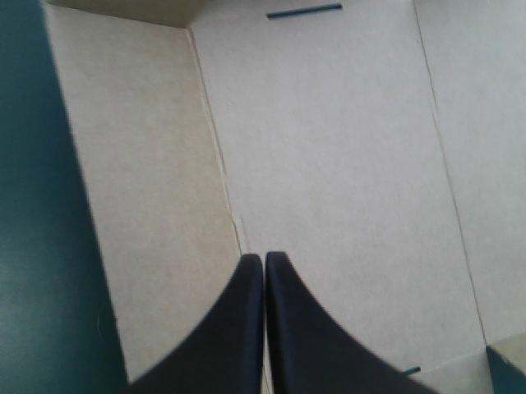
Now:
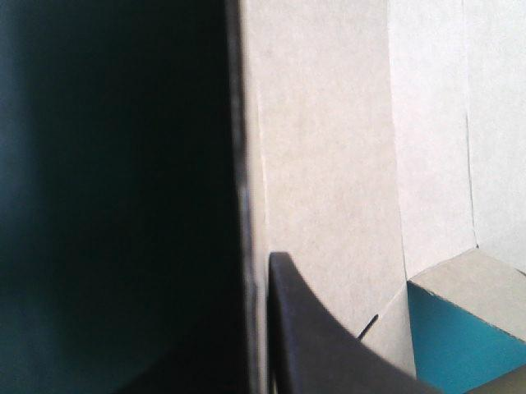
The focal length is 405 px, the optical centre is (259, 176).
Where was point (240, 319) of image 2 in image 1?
on the gripper
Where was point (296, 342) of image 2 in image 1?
on the gripper
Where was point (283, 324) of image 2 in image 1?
on the gripper
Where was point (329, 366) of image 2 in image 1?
on the gripper
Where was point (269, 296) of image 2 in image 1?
on the gripper
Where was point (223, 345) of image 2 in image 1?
on the gripper
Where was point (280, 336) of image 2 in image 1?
on the gripper
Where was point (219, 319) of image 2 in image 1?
on the gripper
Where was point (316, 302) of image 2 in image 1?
on the gripper
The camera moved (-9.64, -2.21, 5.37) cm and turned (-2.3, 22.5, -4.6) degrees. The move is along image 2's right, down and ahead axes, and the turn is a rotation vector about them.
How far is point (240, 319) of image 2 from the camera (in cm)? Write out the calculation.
In image 1: it moves with the camera, so can't triangulate
Depth by eye ≈ 8.1 cm
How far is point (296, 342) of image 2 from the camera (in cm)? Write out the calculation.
In image 1: it moves with the camera, so can't triangulate
Depth by eye ≈ 7.2 cm
